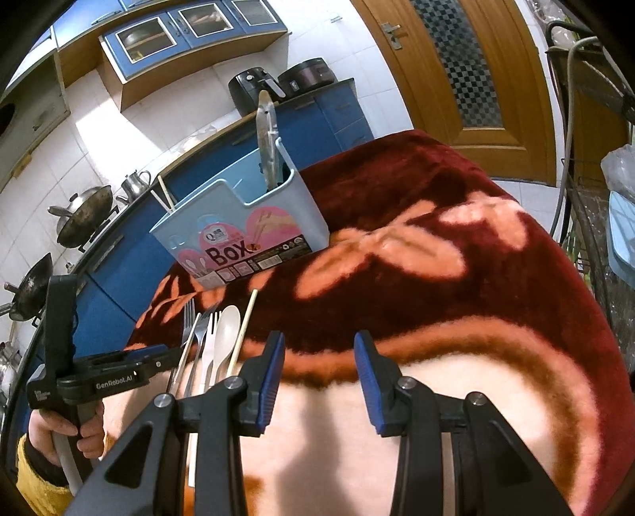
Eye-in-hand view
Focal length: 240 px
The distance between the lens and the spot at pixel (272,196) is 0.210 m.
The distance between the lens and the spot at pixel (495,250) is 0.139 m.
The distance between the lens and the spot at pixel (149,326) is 0.322 m.
